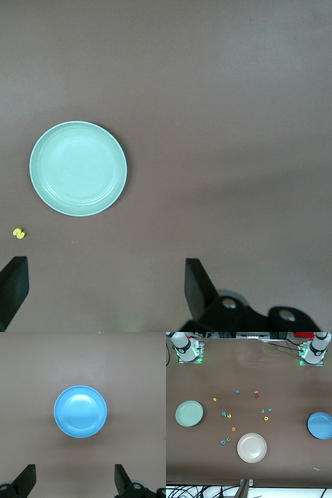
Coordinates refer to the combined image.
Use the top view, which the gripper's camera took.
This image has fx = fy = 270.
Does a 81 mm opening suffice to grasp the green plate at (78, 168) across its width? no
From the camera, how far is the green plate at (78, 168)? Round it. around 56 cm
